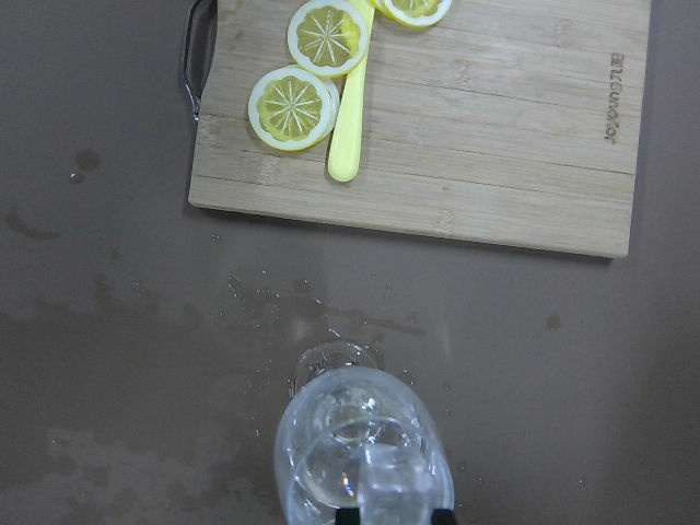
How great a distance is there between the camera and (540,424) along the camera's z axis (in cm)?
39.0

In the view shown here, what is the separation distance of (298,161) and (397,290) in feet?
0.397

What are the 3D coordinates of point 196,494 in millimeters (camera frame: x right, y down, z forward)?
(-113, 170, 368)

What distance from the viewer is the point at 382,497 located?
15.4cm

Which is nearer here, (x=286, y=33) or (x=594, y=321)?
(x=286, y=33)

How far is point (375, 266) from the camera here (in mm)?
383

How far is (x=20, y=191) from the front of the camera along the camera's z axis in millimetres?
364

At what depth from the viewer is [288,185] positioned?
363mm

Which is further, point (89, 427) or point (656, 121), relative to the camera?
point (656, 121)

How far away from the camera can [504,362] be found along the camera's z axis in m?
0.389

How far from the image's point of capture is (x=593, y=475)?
15.41 inches

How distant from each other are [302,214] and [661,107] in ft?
0.987

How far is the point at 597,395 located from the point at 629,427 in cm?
3.6

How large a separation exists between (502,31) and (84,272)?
357 mm

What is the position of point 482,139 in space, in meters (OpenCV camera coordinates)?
(0.098, -0.090, 0.376)

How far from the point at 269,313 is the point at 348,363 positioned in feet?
0.229

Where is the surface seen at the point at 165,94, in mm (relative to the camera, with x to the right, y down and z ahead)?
(-138, -123, 375)

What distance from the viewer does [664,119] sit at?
15.93 inches

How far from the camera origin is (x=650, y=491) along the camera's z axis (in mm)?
394

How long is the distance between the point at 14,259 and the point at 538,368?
397 millimetres

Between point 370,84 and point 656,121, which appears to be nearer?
point 370,84
